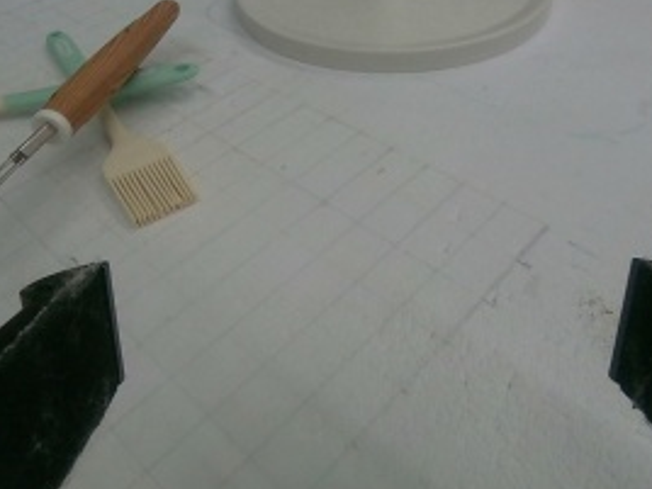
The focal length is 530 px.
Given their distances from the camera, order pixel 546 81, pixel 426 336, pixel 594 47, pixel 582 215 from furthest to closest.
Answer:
pixel 594 47
pixel 546 81
pixel 582 215
pixel 426 336

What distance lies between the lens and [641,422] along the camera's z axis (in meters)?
0.16

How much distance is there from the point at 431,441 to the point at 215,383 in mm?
71

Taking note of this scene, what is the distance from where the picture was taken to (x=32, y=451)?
65 millimetres

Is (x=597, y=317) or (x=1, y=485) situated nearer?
(x=1, y=485)

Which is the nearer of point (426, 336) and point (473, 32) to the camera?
point (426, 336)

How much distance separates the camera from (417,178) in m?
0.24

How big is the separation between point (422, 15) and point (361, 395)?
0.24 metres

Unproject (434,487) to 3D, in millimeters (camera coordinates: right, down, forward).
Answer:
(30, 68, 147)

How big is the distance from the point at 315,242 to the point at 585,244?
0.341 ft

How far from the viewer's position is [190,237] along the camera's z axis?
21.7cm

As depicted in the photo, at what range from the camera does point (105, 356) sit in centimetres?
8.4

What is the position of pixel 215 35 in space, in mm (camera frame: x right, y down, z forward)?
(-71, -133, 337)

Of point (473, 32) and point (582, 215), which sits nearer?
point (582, 215)

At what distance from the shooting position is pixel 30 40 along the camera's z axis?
0.35 m

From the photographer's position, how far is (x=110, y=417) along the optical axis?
164 millimetres

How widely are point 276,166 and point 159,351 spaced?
4.07 inches

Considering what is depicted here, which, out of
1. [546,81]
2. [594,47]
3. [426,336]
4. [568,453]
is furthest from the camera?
[594,47]

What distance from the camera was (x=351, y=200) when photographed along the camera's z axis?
0.23m

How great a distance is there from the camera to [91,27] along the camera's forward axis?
13.90 inches

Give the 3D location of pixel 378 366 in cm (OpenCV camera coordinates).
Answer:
(1.7, 4.0, 17.4)

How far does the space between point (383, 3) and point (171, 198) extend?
0.632 feet

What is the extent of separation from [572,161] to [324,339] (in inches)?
5.59
